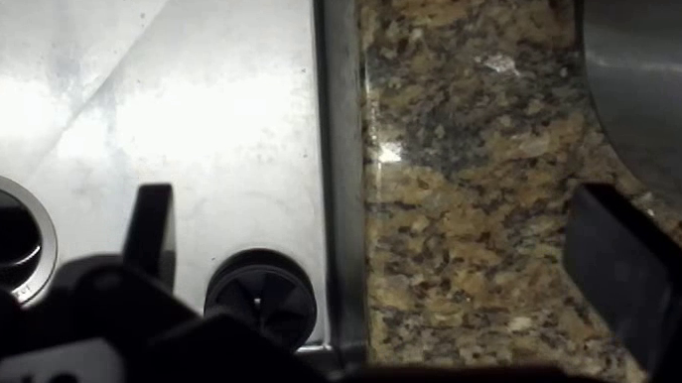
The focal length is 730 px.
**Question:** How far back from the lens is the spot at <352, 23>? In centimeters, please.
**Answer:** From the lens, the spot at <352, 23> is about 35.8 cm away.

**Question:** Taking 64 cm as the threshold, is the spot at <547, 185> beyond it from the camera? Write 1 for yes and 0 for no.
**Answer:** 0

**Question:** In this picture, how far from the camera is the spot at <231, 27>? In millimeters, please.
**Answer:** From where the picture was taken, the spot at <231, 27> is about 484 mm away.

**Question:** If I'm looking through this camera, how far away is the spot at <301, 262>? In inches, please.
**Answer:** The spot at <301, 262> has a depth from the camera of 21.7 in.

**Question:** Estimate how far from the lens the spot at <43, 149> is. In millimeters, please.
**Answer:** The depth of the spot at <43, 149> is 499 mm.

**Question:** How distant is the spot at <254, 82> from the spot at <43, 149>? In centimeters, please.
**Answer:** The distance from the spot at <43, 149> to the spot at <254, 82> is 16.0 cm.

